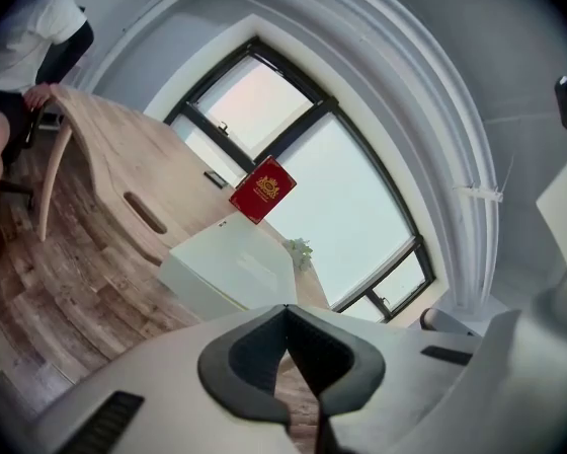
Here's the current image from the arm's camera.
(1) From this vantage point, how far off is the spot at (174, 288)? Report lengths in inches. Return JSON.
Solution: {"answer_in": 7}
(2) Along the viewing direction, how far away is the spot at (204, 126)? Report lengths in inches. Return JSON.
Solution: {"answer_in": 40}
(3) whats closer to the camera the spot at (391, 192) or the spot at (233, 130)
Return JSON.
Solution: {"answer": "spot at (233, 130)"}
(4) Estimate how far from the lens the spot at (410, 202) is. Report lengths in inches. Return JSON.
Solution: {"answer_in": 48}
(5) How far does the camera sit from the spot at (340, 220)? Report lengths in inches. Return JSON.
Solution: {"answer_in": 53}
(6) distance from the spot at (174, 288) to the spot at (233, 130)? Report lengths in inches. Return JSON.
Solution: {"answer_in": 51}
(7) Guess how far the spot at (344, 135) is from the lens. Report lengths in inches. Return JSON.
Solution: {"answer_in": 45}
